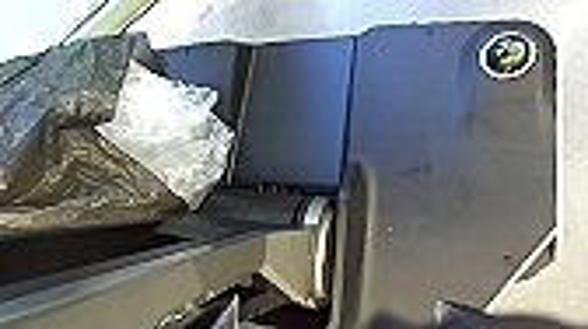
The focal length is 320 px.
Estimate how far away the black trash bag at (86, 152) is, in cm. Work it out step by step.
Actual size ~ 17.1 cm
Edges: (77, 42), (93, 220)
Apparent size = sqrt((93 - 77)**2 + (220 - 42)**2) = 179 px
Depth = focal length * actual size / apparent size = 320 * 17.1 / 179 = 30.6 cm
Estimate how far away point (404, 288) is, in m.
0.363
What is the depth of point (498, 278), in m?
0.336
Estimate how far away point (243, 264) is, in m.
0.231
